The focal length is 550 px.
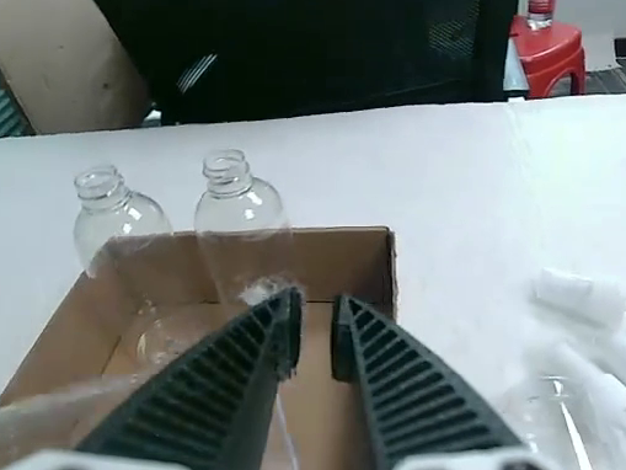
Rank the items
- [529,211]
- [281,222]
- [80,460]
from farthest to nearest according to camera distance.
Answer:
[529,211] > [281,222] > [80,460]

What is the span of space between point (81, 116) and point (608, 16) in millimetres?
1930

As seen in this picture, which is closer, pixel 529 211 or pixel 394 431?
pixel 394 431

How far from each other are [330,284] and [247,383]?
21.0 cm

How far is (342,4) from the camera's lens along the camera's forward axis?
2.047ft

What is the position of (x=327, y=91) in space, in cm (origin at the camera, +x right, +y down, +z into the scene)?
(1.9, -18.5, 71.0)

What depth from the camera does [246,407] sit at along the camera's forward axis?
3.92 inches

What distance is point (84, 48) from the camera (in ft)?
5.48

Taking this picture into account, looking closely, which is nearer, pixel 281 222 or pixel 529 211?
pixel 281 222

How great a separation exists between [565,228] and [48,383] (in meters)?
0.30

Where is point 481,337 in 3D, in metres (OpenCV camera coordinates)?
(0.089, 0.054, 0.290)

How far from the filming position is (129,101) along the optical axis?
1939 millimetres

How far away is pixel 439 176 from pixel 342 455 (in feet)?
0.74

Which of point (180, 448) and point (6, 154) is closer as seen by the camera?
point (180, 448)

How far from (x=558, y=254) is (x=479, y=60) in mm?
409

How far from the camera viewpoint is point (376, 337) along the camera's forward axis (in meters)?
0.11

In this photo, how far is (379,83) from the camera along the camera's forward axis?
2.284 ft

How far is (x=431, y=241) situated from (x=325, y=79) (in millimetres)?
403

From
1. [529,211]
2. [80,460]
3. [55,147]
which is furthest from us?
[55,147]

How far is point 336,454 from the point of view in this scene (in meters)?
0.26

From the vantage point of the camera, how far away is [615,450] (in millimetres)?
231

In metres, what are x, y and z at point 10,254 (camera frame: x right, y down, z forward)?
(-0.224, 0.014, 0.423)

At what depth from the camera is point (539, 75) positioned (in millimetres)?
1365
